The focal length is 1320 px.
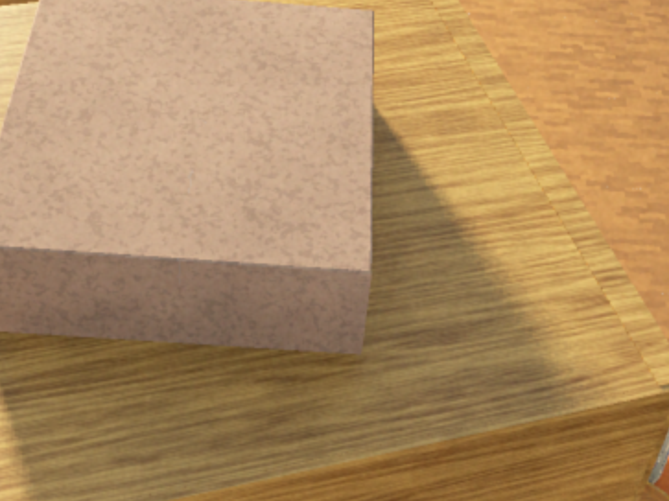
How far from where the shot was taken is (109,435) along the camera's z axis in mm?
481

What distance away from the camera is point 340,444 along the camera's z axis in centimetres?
48.5

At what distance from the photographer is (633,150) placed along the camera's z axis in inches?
100.44

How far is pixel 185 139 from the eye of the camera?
1.732 feet

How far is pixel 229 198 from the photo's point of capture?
19.91 inches
